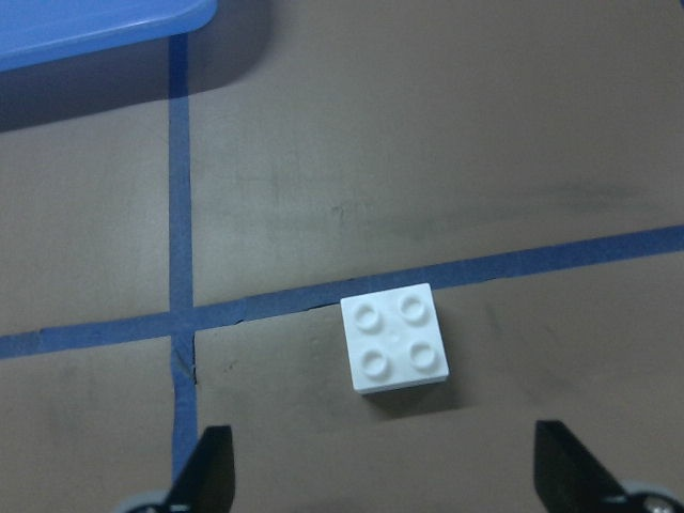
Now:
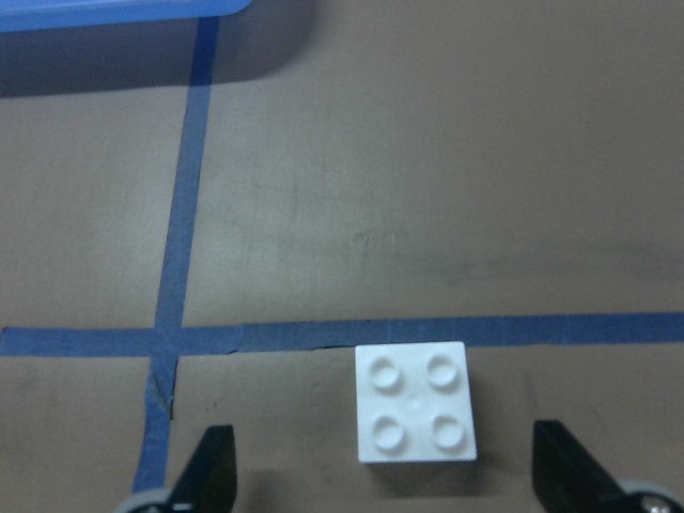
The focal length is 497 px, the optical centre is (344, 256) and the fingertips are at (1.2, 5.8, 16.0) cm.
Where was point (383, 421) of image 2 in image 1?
[370, 355]
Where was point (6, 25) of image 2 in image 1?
[0, 66]
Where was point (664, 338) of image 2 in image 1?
[600, 259]
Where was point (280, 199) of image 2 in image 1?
[263, 187]
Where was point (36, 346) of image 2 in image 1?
[71, 341]
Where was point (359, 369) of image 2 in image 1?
[346, 317]
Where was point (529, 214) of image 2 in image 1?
[479, 171]
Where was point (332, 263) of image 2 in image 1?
[315, 235]
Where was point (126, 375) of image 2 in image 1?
[152, 353]
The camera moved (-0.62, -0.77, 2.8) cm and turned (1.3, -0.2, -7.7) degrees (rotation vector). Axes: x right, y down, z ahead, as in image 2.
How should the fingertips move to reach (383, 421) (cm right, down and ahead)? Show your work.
Same point in image 1: (370, 355)
Lens distortion: small
Corrected for the turn = (370, 355) rotated by (-1.3, 0.2, 7.7) degrees = (358, 369)
Disparity in y = 369 − 421 = -52 px
Pixels from centre = 369 − 256 = 113 px
Depth = (focal length × move down − pixels from centre × move ahead) ÷ disparity = (497 × (-0.77) − 113 × 2.8) ÷ (-52) = (-382.69 − 316.4) ÷ (-52) = -699.09 ÷ (-52) = 13.4 cm
Right of the camera = (x − centre x) × depth ÷ focal length = (383 − 344) × 13.4 ÷ 497 = 1.1 cm
Down from the camera = (y − centre y) × depth ÷ focal length = (421 − 256) × 13.4 ÷ 497 = 4.4 cm
From the fingertips = (right, down, depth) − fingertips = (1.1, 4.4, 13.4) − (1.2, 5.8, 16.0) = (-0.1, -1.4, -2.6) cm
Is that point where the fingertips would close? maybe
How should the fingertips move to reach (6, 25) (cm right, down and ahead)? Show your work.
Same point in image 1: (0, 66)
Lens distortion: small
Corrected for the turn = (0, 66) rotated by (-1.3, 0.2, 7.7) degrees = (33, 36)
Disparity in x = 33 − 6 = 27 px
Pixels from centre = 33 − 344 = -311 px
Depth = (focal length × move right − pixels from centre × move ahead) ÷ disparity = (497 × (-0.62) − (-311) × 2.8) ÷ 27 = (-308.14 − (-870.8)) ÷ 27 = 562.66 ÷ 27 = 20.8 cm
Right of the camera = (x − centre x) × depth ÷ focal length = (6 − 344) × 20.8 ÷ 497 = -14.1 cm
Down from the camera = (y − centre y) × depth ÷ focal length = (25 − 256) × 20.8 ÷ 497 = -9.7 cm
From the fingertips = (right, down, depth) − fingertips = (-14.1, -9.7, 20.8) − (1.2, 5.8, 16.0) = (-15.3, -15.5, 4.8) cm
Is that point where the fingertips would close? no
